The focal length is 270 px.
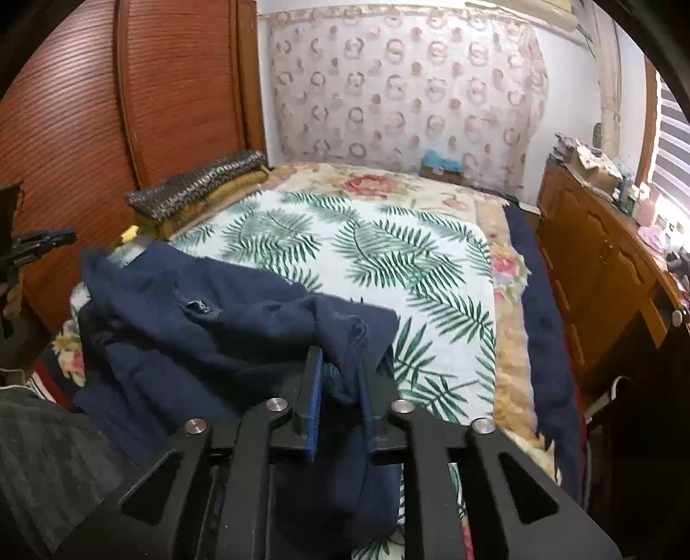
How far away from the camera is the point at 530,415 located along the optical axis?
0.395 meters

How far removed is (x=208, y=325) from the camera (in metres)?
0.183

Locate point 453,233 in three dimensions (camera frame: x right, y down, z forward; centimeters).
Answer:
(19.0, -8.5, 39.9)

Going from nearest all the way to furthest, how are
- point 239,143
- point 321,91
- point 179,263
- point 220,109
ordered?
point 179,263 < point 220,109 < point 239,143 < point 321,91

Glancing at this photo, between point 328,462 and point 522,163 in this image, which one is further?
point 522,163

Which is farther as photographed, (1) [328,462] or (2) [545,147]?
(2) [545,147]

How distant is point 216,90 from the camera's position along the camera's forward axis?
98.1 centimetres

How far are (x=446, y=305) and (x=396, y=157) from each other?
6.660 feet

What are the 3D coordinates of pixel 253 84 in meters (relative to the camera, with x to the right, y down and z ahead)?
(-0.711, -1.727, 1.715)

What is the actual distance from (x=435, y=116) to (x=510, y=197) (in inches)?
34.56

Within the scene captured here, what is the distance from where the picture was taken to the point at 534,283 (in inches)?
27.81

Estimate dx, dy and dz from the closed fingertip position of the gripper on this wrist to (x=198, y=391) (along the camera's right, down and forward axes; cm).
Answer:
(-9.6, 3.6, 2.6)

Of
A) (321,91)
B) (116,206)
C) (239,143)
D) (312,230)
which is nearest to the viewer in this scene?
(312,230)

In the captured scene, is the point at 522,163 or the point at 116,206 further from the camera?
the point at 522,163

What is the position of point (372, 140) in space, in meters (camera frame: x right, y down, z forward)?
(0.292, -1.194, 1.941)

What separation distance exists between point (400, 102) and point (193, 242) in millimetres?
1981

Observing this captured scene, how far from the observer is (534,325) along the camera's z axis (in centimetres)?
57.6

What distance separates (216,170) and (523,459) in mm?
579

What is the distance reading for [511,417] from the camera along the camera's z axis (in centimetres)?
40.4

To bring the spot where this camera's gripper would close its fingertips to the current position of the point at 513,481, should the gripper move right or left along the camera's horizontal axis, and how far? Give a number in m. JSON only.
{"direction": "right", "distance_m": 0.046}

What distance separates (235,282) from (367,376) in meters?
0.174

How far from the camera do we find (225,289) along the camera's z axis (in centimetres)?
22.3

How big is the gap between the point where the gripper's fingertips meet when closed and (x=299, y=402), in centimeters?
5.6

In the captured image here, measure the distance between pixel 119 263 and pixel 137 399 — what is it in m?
0.356

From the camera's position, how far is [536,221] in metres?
1.644

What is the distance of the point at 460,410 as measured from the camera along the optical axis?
7.47 inches

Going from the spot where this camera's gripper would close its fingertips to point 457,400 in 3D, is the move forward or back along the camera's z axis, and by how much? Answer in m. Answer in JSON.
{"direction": "forward", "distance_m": 0.068}
